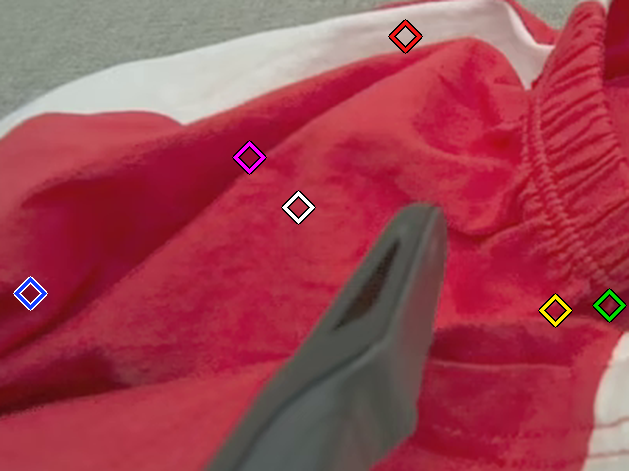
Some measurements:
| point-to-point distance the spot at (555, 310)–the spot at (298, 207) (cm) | 5.5 |
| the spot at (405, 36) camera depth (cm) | 18.6 |
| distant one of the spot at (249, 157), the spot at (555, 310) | spot at (249, 157) |
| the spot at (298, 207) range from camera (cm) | 15.8 |
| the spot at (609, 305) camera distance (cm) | 13.7 |
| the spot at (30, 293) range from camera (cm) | 16.7 |
